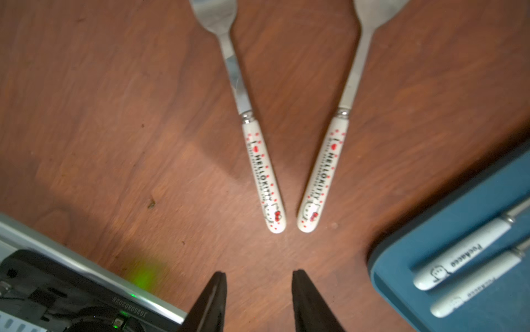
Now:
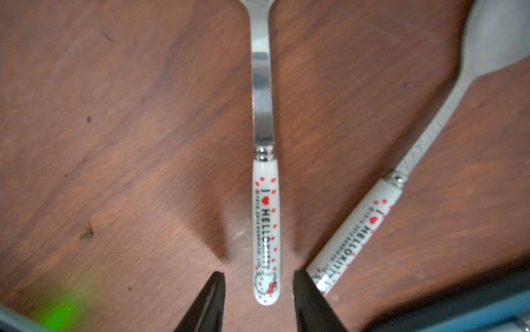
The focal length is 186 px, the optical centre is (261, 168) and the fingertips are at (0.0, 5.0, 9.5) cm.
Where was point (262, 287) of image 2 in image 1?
[270, 216]
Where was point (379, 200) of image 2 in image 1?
[333, 131]
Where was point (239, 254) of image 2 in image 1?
[251, 200]
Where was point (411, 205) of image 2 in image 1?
[367, 133]
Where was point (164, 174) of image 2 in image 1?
[191, 150]
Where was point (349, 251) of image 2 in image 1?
[324, 175]
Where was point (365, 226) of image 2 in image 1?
[329, 153]
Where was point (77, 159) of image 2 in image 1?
[139, 152]
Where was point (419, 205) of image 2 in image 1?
[374, 131]
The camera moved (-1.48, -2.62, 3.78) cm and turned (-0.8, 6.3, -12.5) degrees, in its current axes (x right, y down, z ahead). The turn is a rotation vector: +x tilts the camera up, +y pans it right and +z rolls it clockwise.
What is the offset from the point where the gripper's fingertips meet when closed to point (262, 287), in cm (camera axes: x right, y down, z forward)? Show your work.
Match in image 1: (270, 216)
Lens distortion: small
With the camera's turn undone = (270, 216) rotated by (0.8, -6.3, 12.5) degrees = (239, 212)
Disparity in y = 212 - 287 = -75 px
Pixels from centre = 212 - 168 = 44 px
Depth = (focal length × move down - pixels from centre × move ahead) / disparity = (186 × (-2.62) - 44 × 3.78) / (-75) = (-487.32 - 166.32) / (-75) = -653.64 / (-75) = 8.7 cm
Right of the camera ≈ 0.0 cm
Down from the camera ≈ 5.2 cm
Offset = (right, down, depth) - fingertips = (0.0, 5.2, 8.7) - (0.0, 5.0, 9.5) = (0.0, 0.2, -0.8) cm
Between the fingers? yes
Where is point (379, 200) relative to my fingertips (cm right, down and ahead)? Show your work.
Match in image 1: (333, 131)
Lens distortion: small
With the camera's turn undone = (333, 131) rotated by (0.8, -6.3, 12.5) degrees = (317, 143)
Disparity in x = 317 - 379 = -62 px
Pixels from centre = 317 - 261 = 56 px
Depth = (focal length × move right - pixels from centre × move ahead) / disparity = (186 × (-1.48) - 56 × 3.78) / (-62) = (-275.28 - 211.68) / (-62) = -486.96 / (-62) = 7.9 cm
Right of the camera = (x - centre x) × depth / focal length = (379 - 261) × 7.9 / 186 = 5.0 cm
Down from the camera = (y - centre y) × depth / focal length = (200 - 168) × 7.9 / 186 = 1.4 cm
Offset = (right, down, depth) - fingertips = (5.0, 1.4, 7.9) - (0.0, 5.0, 9.5) = (5.0, -3.6, -1.6) cm
Between the fingers? no
